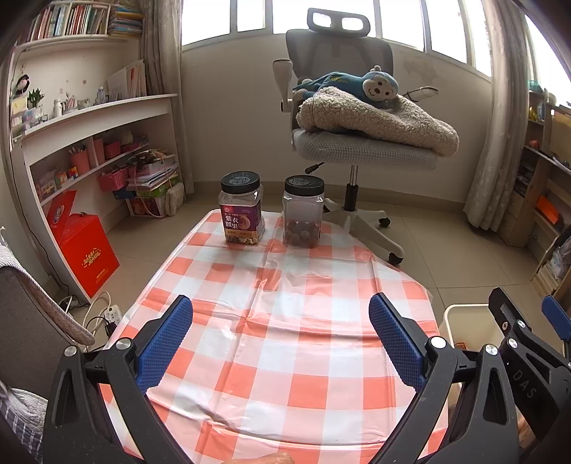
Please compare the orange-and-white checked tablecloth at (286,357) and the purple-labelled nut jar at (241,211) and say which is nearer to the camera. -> orange-and-white checked tablecloth
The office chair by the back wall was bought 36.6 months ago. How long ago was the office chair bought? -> The office chair was bought 36.6 months ago.
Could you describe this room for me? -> It is a bright room with a checked cloth laid out in the middle and two dark-lidded jars at its far end. Shelves of books and assorted items line the left side, and more shelving stands at the right. Windows run along the top of the back wall, with curtains in the corners.
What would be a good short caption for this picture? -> Two jars on a checked cloth in a sunlit room
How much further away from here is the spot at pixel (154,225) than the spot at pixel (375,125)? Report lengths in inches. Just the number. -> 27.0
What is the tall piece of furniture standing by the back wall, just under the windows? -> A grey office chair
